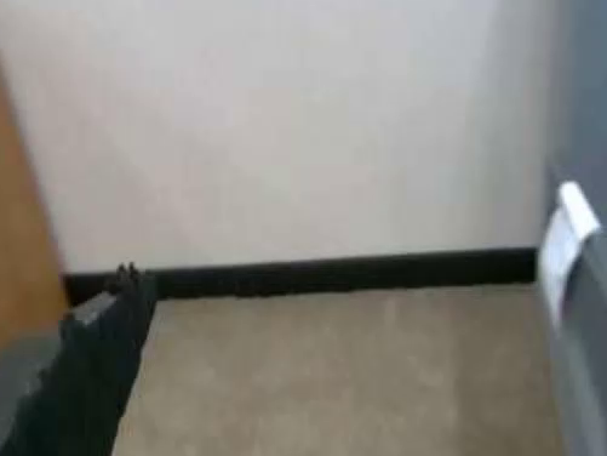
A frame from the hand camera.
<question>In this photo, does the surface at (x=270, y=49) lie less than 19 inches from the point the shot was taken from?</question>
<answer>No</answer>
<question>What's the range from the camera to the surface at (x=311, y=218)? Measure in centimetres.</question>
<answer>Approximately 98.5 centimetres</answer>
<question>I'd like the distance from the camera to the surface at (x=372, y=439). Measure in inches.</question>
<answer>Approximately 30.8 inches</answer>
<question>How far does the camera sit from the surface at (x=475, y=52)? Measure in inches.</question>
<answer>Approximately 33.0 inches</answer>
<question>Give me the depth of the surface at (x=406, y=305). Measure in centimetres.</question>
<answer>Approximately 97.6 centimetres</answer>
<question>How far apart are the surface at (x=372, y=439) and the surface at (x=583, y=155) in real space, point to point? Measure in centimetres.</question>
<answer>Approximately 38.6 centimetres</answer>
